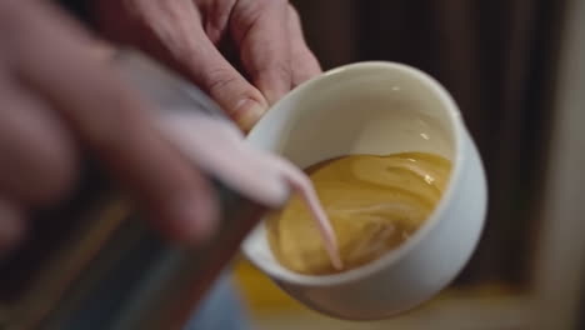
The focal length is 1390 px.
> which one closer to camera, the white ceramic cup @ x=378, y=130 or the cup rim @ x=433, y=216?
the cup rim
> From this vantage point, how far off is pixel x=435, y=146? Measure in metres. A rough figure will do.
0.58 metres
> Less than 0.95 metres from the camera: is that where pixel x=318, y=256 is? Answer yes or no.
yes
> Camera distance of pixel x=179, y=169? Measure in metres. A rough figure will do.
0.38 metres
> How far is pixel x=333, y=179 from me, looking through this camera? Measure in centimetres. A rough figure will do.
60 centimetres
